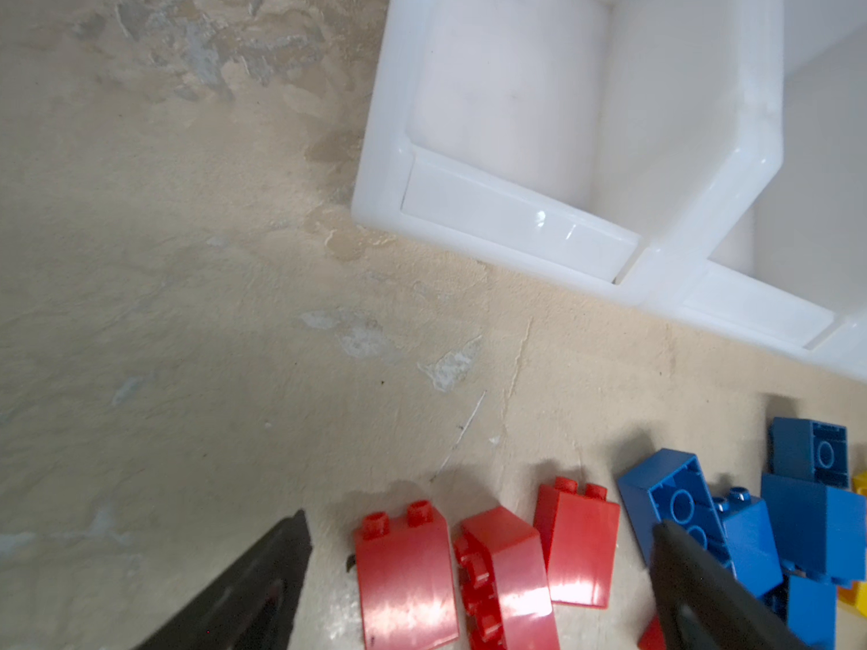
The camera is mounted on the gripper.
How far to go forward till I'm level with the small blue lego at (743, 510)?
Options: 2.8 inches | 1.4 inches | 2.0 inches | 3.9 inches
2.8 inches
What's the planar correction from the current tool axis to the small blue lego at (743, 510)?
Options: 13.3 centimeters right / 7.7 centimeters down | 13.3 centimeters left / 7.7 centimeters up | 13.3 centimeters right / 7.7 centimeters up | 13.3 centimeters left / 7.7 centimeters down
13.3 centimeters right / 7.7 centimeters down
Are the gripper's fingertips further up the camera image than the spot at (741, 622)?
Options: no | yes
yes
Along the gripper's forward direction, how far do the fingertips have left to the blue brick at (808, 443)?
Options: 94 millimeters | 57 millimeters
94 millimeters
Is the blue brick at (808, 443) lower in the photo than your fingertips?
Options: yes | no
no
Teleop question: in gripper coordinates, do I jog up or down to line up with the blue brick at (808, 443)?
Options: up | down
down
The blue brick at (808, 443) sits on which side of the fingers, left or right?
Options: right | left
right
